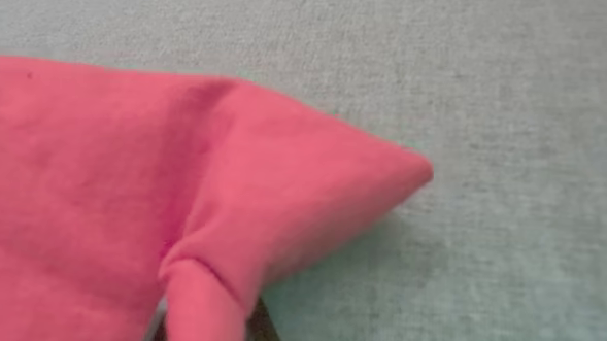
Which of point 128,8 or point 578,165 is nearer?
point 578,165

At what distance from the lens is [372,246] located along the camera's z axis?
0.110m

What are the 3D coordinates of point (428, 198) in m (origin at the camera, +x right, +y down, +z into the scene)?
(0.027, 0.007, 0.119)

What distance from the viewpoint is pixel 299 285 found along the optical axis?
10.4cm

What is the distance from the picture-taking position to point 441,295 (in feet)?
0.331

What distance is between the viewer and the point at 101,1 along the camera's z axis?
9.26 inches

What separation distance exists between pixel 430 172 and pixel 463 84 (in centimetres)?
4.9

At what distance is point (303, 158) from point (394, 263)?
29 millimetres

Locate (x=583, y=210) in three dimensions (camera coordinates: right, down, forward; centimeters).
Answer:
(5.6, 0.9, 11.4)

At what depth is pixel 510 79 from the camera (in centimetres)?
14.9

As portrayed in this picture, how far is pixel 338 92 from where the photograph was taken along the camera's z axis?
0.152 metres

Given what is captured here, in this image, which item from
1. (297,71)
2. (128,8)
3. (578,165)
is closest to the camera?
(578,165)

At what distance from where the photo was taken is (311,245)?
0.095m

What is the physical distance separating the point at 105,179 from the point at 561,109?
0.357ft

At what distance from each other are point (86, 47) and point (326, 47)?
3.68 inches

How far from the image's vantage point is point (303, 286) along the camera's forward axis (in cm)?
10.3

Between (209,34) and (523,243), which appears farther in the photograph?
(209,34)

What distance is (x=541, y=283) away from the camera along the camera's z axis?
0.102 m

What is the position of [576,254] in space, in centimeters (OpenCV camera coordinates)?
(5.2, 1.7, 10.6)

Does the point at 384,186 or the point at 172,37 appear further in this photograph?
the point at 172,37

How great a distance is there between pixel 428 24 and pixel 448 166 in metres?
0.069

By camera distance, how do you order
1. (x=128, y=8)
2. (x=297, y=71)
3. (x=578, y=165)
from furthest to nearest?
(x=128, y=8), (x=297, y=71), (x=578, y=165)

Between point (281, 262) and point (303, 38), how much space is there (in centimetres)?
10.7
